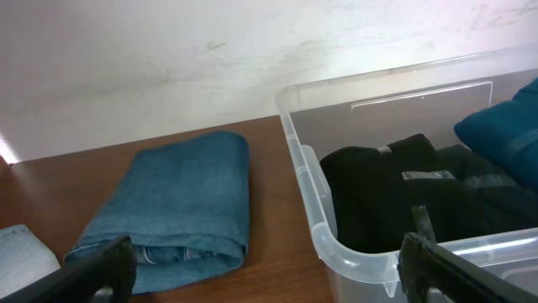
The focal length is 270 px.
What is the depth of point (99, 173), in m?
0.526
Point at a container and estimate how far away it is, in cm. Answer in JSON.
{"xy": [365, 109], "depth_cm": 36.9}
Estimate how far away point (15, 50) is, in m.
0.529
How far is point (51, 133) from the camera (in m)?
0.613
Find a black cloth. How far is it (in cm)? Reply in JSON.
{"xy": [374, 197], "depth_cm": 24.8}
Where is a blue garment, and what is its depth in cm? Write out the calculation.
Pixel: (176, 206)
Opposite edges: (79, 240), (248, 196)
Size in the image = sqrt((248 - 79)**2 + (240 - 196)**2) = 175 px
Actual size ~ 19.3 cm
Depth = focal length * actual size / size in the image = 270 * 19.3 / 175 = 29.8 cm
